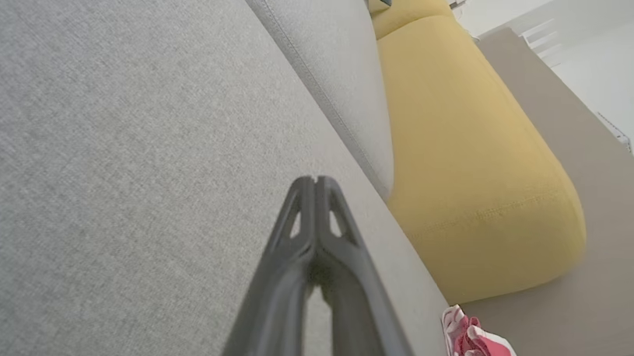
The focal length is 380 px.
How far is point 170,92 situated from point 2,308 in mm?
136

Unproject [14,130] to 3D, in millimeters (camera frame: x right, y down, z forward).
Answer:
(-116, -18, 140)

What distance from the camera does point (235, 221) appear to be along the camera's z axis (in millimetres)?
231

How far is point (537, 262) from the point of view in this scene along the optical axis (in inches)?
32.18

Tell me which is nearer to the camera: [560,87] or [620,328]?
[620,328]

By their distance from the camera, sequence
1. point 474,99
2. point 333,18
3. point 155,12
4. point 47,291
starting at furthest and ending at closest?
point 474,99 → point 333,18 → point 155,12 → point 47,291

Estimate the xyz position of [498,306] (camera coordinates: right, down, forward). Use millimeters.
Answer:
(433, 308, 925)

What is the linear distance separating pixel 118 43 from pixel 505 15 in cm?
208.2

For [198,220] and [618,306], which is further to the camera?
[618,306]

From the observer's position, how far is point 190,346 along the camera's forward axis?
0.589ft

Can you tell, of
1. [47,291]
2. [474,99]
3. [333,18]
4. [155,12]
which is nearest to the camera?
[47,291]

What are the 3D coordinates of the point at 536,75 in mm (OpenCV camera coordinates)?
(843, -394, 1436)

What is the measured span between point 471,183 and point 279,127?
0.601m

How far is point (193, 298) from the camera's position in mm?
188

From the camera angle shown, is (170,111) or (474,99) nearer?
(170,111)

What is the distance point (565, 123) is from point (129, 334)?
4.527 ft

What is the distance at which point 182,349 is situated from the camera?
17.6 cm

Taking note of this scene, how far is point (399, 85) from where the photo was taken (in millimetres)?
1248

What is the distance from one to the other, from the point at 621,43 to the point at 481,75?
1150 millimetres

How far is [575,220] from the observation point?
2.532ft

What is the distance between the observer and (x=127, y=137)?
0.600ft

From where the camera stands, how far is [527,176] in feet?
2.504

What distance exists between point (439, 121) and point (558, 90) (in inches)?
24.87
